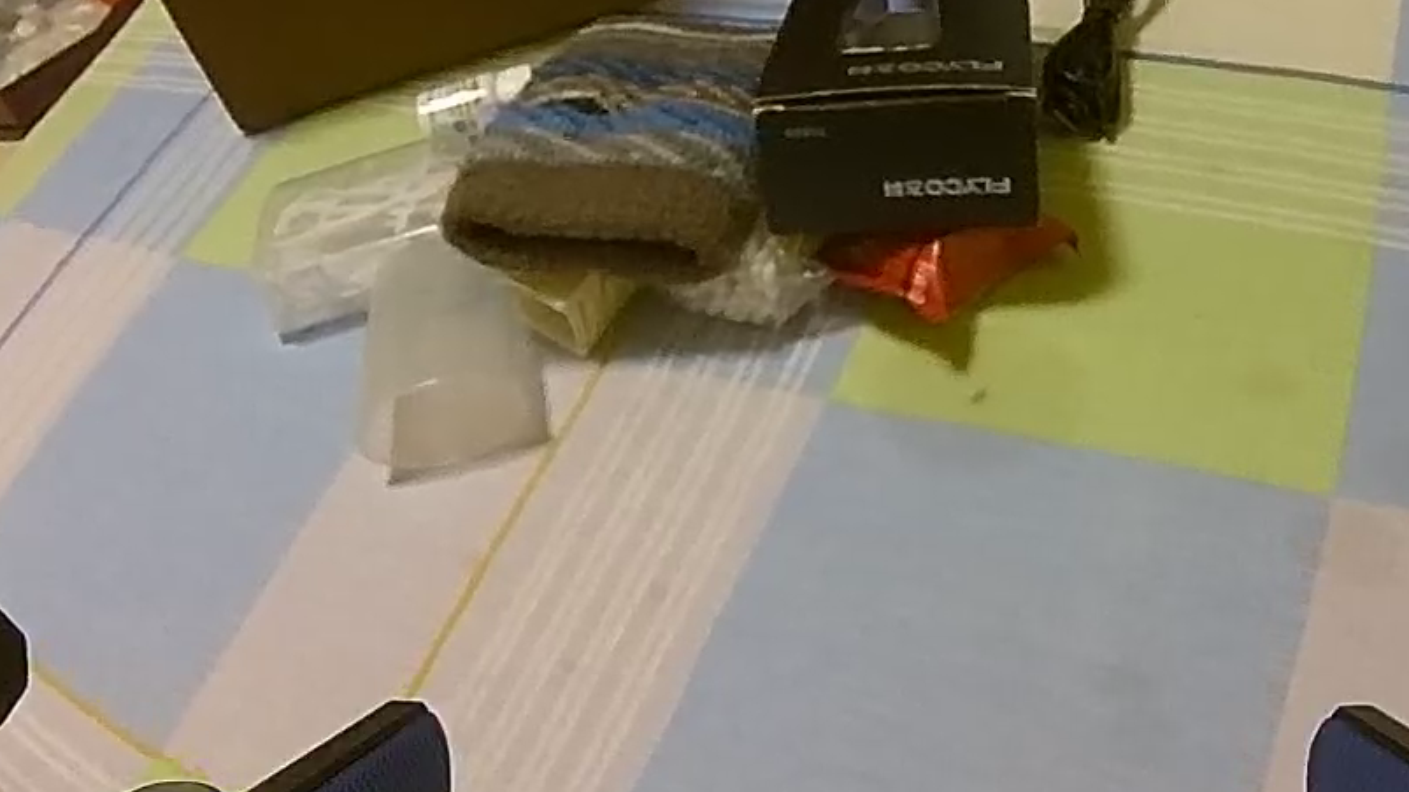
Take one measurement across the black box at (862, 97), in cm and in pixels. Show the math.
Physical size: about 7.7 cm
Endpoints: (759, 101), (1034, 91)
Size in pixels = sqrt((1034 - 759)^2 + (101 - 91)^2) = 275 px
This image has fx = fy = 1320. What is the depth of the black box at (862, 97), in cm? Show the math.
Distance = focal length * physical size / size in pixels = 1320 * 7.7 / 275 = 37.0 cm
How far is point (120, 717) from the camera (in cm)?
36.2
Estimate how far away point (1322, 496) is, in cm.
34.9
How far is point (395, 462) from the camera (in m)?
0.407
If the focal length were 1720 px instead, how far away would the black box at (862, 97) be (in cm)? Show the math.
Distance = focal length * physical size / size in pixels = 1720 * 7.7 / 275 = 48.2 cm
